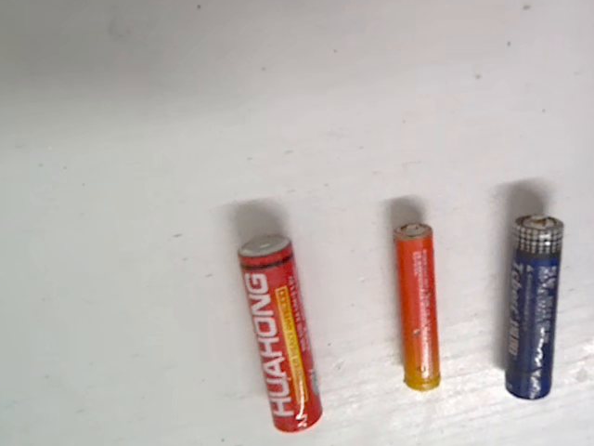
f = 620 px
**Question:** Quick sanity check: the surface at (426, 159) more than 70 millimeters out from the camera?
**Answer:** Yes.

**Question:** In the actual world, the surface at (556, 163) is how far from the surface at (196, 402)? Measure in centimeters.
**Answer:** Close to 11.5 centimeters.

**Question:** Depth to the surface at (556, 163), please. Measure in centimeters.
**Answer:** I'd estimate 15.6 centimeters.

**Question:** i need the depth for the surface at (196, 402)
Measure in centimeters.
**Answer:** It's roughly 18.0 centimeters from the lens.

